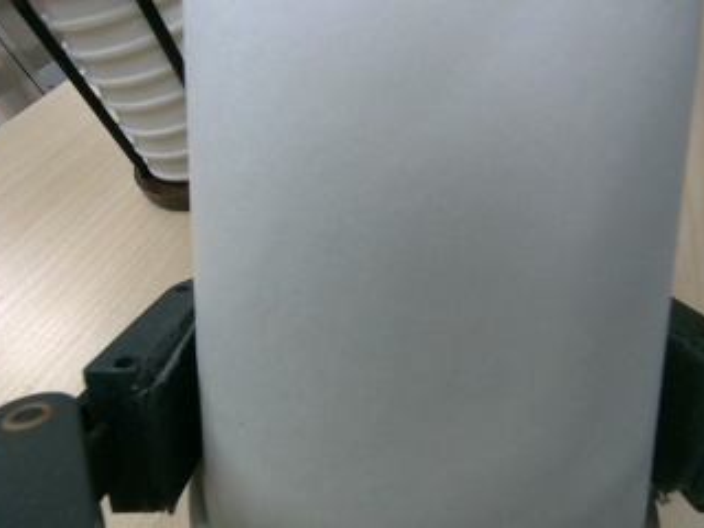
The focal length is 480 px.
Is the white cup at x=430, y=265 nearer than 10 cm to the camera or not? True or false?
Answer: true
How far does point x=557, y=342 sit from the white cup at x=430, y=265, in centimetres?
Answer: 1.8
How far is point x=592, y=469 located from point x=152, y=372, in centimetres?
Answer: 6.1
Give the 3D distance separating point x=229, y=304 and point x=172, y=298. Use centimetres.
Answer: 2.7
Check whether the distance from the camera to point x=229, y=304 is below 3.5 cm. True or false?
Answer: false
